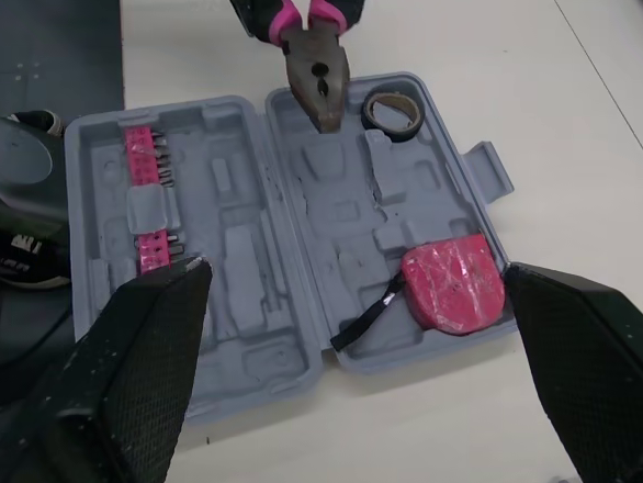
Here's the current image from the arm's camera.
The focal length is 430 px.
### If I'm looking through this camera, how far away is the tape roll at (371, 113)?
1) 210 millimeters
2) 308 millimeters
2

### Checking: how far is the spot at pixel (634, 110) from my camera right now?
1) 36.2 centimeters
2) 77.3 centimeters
1

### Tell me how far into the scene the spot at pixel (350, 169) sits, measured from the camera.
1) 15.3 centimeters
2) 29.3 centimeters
2

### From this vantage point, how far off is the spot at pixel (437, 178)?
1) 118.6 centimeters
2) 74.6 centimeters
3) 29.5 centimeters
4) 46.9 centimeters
3

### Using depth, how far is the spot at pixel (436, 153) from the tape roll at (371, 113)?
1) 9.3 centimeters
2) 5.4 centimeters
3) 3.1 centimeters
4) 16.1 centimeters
2

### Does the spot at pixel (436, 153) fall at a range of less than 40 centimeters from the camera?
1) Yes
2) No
1

